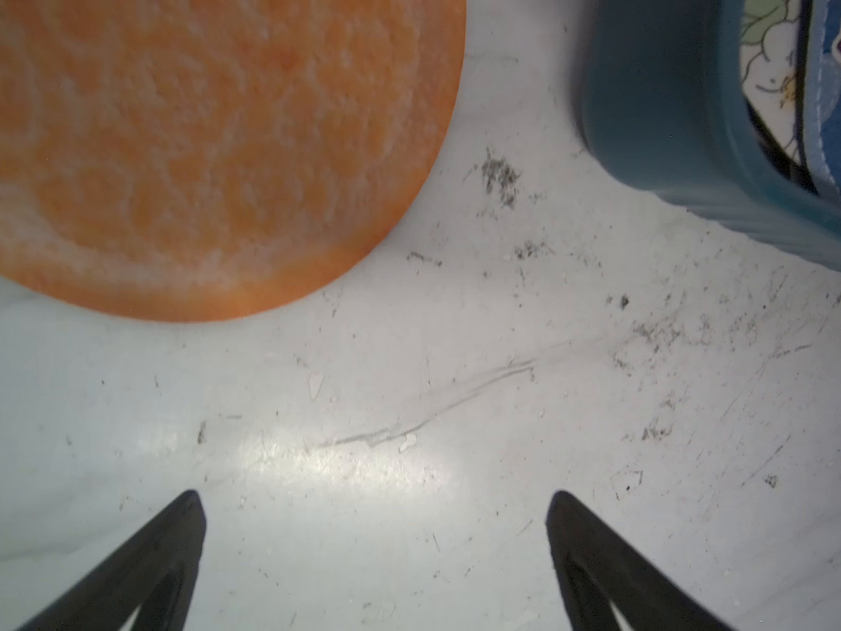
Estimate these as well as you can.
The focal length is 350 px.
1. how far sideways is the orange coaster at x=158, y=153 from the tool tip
From here, 7.8 centimeters to the left.
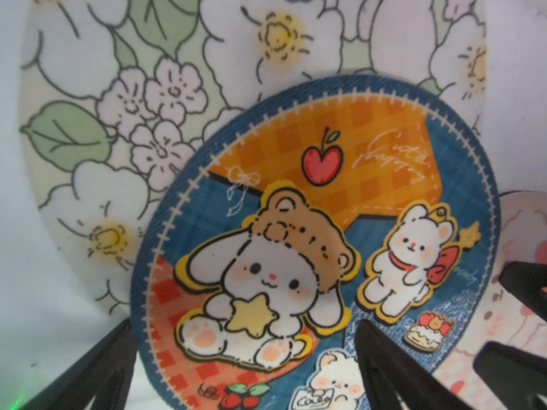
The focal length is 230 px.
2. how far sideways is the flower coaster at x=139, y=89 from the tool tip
From here, 3.4 centimeters to the left.
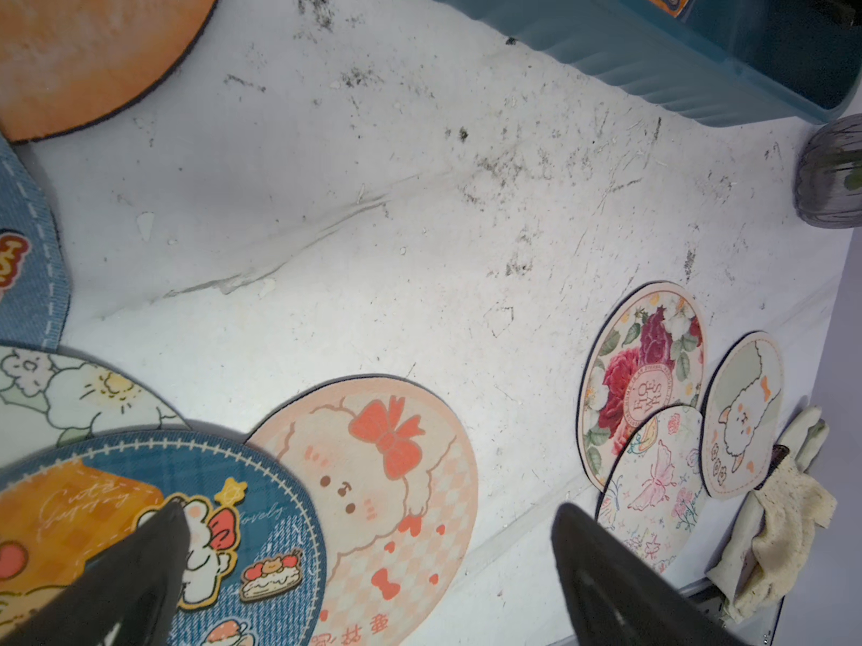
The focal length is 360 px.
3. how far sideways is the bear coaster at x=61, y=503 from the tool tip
From here, 13.3 centimeters to the left.
